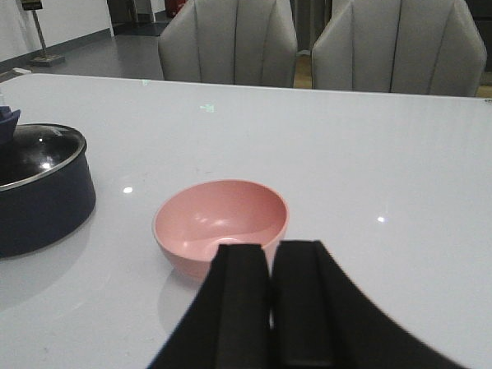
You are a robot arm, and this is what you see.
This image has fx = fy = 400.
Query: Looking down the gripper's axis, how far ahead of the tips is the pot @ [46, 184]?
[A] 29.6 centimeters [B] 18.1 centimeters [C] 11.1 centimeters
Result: [A] 29.6 centimeters
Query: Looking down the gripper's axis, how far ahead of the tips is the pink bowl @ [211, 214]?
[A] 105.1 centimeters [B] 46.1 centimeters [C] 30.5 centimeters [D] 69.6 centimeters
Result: [C] 30.5 centimeters
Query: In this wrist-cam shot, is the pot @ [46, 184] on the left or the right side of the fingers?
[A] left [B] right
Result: [A] left
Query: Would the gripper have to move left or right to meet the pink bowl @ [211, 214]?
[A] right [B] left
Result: [B] left
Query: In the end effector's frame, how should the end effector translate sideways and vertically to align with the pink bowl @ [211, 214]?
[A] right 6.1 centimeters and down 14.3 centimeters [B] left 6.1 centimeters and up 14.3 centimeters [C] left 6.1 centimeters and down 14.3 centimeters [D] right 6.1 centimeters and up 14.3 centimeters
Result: [C] left 6.1 centimeters and down 14.3 centimeters
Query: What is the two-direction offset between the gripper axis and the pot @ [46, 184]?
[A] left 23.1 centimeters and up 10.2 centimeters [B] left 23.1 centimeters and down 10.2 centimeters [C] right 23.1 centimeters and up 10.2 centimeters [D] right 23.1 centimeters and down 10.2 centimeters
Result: [B] left 23.1 centimeters and down 10.2 centimeters
